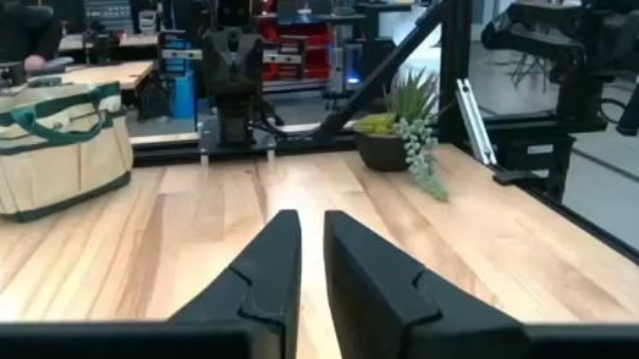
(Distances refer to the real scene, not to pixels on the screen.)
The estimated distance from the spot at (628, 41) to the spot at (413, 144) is 366 millimetres.
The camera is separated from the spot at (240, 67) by 547 millimetres.
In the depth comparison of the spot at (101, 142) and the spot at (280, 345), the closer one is the spot at (280, 345).
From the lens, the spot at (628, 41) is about 722 millimetres away.
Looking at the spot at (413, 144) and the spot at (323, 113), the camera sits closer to the spot at (413, 144).
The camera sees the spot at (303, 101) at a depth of 4747 millimetres.
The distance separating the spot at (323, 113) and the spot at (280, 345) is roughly 4377 millimetres.
